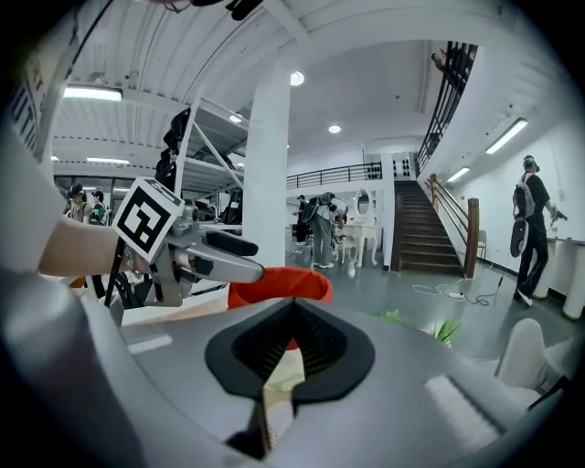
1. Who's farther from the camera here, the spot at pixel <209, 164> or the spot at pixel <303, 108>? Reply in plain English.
Given the spot at pixel <209, 164> and the spot at pixel <303, 108>, the farther one from the lens is the spot at pixel <303, 108>.
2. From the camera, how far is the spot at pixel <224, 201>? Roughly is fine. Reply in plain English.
The z-distance from the camera to the spot at pixel <224, 201> is 5.5 m.
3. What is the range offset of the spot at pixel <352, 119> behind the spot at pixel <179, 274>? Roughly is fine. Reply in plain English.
How much farther the spot at pixel <352, 119> is than the spot at pixel <179, 274> from the camera: 4.4 m.
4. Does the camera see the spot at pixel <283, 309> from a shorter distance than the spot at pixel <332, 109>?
yes
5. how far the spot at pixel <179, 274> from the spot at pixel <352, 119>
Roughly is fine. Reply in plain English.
In the real scene, the spot at pixel <179, 274> and the spot at pixel <352, 119> are separated by 6.8 m, point to point.
